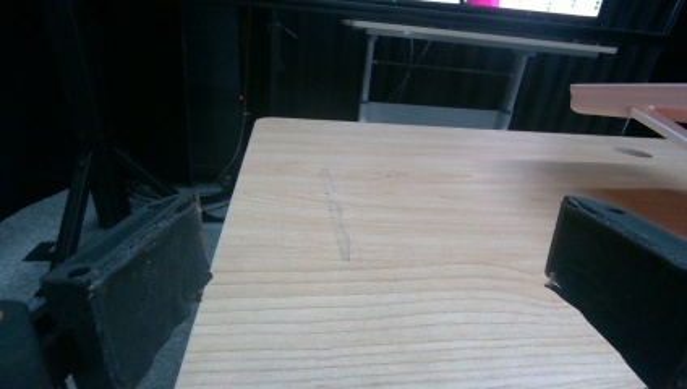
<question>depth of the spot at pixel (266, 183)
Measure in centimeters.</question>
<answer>The depth is 26.9 centimeters.</answer>
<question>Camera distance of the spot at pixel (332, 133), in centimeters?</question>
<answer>About 38.6 centimeters.</answer>
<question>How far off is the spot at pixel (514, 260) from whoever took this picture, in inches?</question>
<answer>The camera is 8.5 inches from the spot at pixel (514, 260).</answer>
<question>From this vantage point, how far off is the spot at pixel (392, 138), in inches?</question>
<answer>Roughly 15.7 inches from the viewpoint.</answer>
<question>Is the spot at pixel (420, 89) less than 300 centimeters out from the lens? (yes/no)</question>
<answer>Yes</answer>
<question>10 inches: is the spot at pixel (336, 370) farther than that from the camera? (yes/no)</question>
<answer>No</answer>
